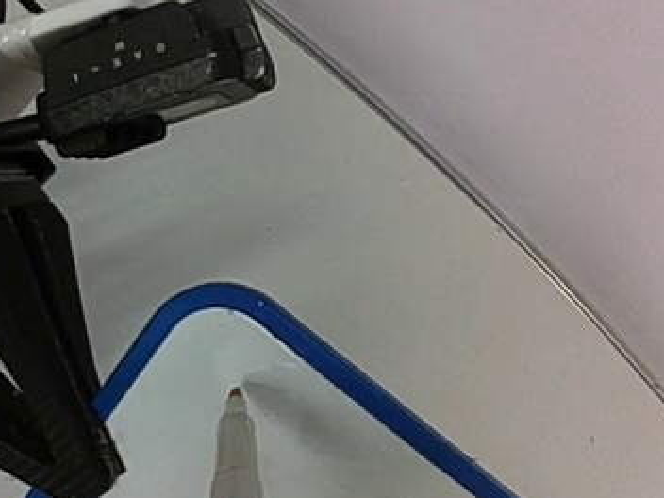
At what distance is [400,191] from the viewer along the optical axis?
1.703 ft

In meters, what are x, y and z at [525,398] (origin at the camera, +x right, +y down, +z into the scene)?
(0.139, 0.104, 0.441)

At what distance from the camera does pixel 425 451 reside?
0.145 meters

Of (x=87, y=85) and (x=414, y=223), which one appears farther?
(x=414, y=223)

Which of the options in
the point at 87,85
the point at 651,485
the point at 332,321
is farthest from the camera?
the point at 651,485

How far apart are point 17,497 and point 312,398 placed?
205mm

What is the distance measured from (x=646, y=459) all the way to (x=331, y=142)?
14.11 inches

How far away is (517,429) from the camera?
42.1 centimetres

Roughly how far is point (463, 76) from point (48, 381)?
48.9cm

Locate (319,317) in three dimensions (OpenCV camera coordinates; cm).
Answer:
(-0.8, 4.3, 41.0)

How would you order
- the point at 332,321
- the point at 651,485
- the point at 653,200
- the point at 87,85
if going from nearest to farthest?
the point at 87,85
the point at 332,321
the point at 651,485
the point at 653,200

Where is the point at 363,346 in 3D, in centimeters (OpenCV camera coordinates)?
(2.0, 6.1, 41.1)

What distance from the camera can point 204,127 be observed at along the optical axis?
47.6cm

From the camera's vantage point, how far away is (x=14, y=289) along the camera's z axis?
13.7 centimetres

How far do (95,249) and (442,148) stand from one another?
346mm

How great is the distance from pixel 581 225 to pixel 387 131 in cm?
18.8

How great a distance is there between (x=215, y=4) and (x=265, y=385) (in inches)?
3.45

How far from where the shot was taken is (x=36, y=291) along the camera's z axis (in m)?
0.144

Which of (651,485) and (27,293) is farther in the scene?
(651,485)

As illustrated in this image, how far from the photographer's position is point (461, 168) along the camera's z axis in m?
0.595

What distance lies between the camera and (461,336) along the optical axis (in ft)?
1.476

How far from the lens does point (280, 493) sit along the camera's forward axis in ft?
0.497

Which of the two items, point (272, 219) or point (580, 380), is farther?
point (580, 380)
